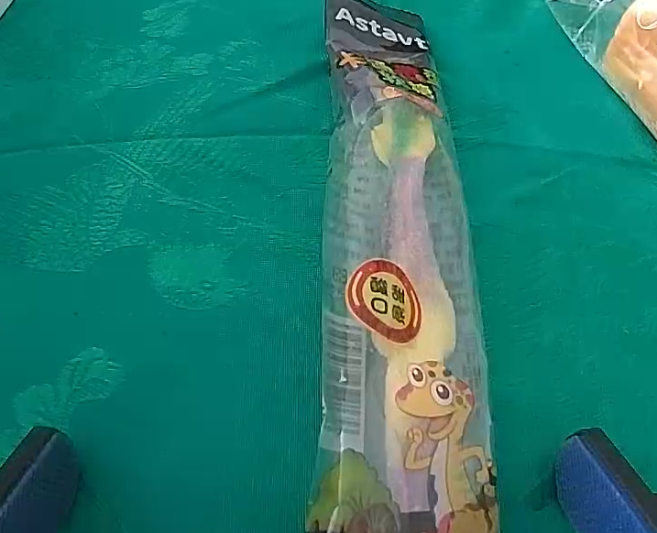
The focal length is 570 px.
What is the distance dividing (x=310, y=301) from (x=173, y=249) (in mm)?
39

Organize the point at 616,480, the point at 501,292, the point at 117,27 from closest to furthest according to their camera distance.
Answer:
1. the point at 616,480
2. the point at 501,292
3. the point at 117,27

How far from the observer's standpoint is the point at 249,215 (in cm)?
15.0

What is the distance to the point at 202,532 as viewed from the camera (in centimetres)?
10.1

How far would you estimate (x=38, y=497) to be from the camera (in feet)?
0.288

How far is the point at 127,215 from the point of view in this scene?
0.492 feet

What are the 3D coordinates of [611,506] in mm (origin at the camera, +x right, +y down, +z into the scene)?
(50, 42, 83)

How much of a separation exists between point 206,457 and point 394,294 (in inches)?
2.04

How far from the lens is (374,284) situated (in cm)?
11.6

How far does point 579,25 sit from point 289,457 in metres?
0.188

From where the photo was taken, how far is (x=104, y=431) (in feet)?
0.371

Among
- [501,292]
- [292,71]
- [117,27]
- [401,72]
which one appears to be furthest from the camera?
[117,27]

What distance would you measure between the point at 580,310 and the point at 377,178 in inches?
2.42

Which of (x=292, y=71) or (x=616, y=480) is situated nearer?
(x=616, y=480)

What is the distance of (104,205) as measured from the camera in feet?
0.500

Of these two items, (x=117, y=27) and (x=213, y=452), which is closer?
(x=213, y=452)

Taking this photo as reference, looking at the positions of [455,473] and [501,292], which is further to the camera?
[501,292]

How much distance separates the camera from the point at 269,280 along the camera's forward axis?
0.452 feet

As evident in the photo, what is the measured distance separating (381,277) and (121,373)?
0.205 ft

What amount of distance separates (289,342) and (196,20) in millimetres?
154

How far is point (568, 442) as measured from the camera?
0.104 m

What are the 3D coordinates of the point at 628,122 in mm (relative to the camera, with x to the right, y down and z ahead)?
(110, -53, 182)

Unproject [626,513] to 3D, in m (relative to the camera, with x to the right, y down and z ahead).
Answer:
(0.050, 0.041, 0.078)
